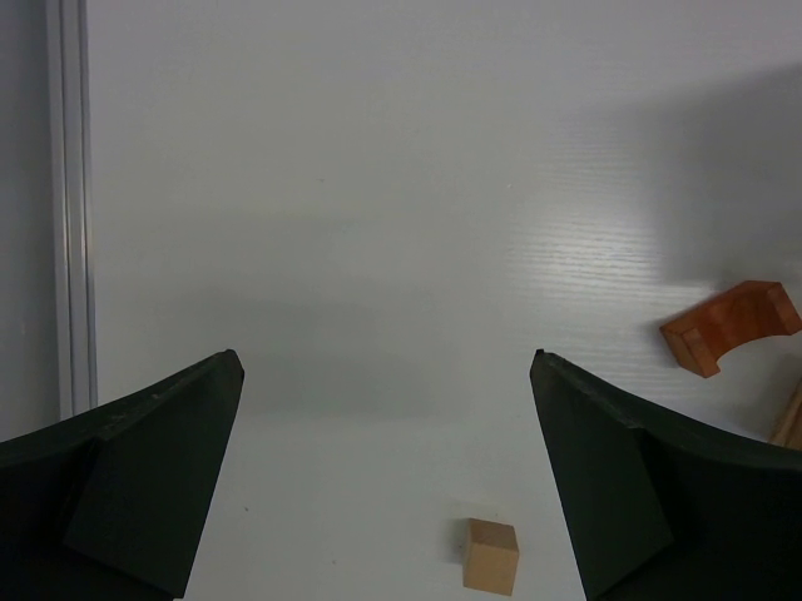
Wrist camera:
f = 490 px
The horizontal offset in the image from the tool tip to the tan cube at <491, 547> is 5.8 cm to the right.
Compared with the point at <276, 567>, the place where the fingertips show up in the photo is higher.
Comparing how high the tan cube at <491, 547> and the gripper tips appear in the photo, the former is lower.
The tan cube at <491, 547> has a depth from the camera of 29.1 cm.
